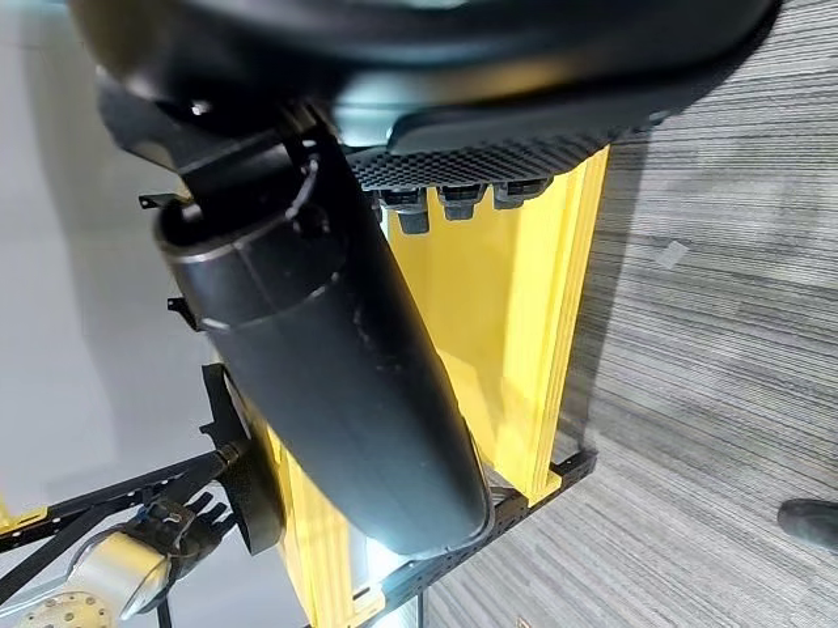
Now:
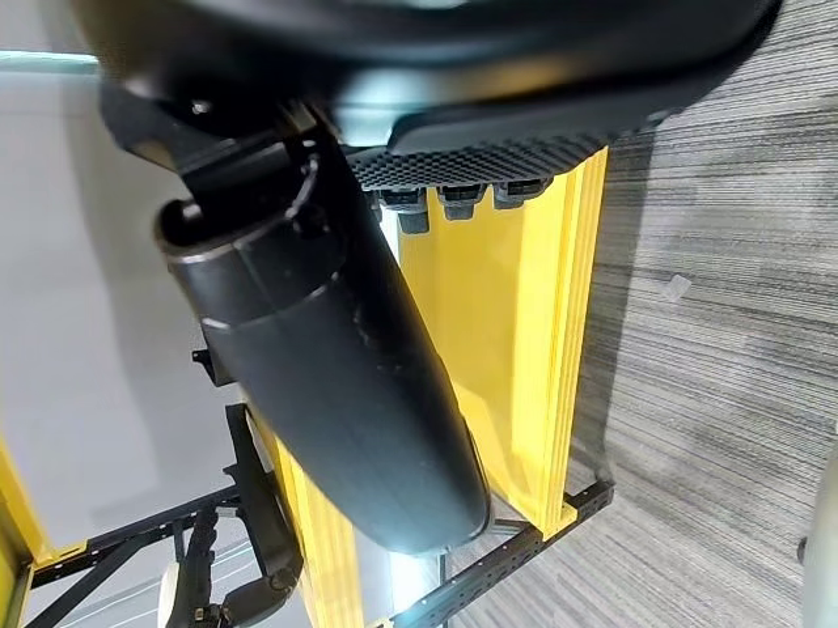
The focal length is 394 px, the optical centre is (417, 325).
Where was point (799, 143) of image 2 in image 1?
[804, 104]
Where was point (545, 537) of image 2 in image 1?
[530, 503]
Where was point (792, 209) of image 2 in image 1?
[793, 173]
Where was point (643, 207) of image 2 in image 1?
[642, 171]
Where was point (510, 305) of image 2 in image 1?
[505, 268]
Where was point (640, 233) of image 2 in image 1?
[639, 198]
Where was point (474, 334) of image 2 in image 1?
[466, 300]
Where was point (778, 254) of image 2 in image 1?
[776, 218]
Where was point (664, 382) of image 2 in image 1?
[653, 351]
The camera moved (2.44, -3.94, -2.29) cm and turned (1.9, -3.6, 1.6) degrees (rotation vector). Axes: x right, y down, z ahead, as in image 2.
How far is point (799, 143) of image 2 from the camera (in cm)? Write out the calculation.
Match in image 1: (804, 104)
Lens distortion: small
Without the rotation = (804, 104) rotated by (-1.9, 3.6, -1.6) degrees = (841, 95)
Disparity in y = 95 − 143 = -48 px
Pixels from centre = 95 − 325 = -230 px
Depth = (focal length × move down − pixels from centre × move ahead) ÷ disparity = (394 × (-3.94) − (-230) × (-2.29)) ÷ (-48) = (-1552.36 − 526.7) ÷ (-48) = -2079.06 ÷ (-48) = 43.3 cm
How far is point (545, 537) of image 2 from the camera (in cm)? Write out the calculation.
Match in image 1: (530, 503)
Lens distortion: small
Without the rotation = (530, 503) rotated by (-1.9, 3.6, -1.6) degrees = (565, 519)
Disparity in x = 565 − 545 = 20 px
Pixels from centre = 565 − 417 = 148 px
Depth = (focal length × move right − pixels from centre × move ahead) ÷ disparity = (394 × 2.44 − 148 × (-2.29)) ÷ 20 = (961.36 − (-338.92)) ÷ 20 = 1300.28 ÷ 20 = 65.0 cm
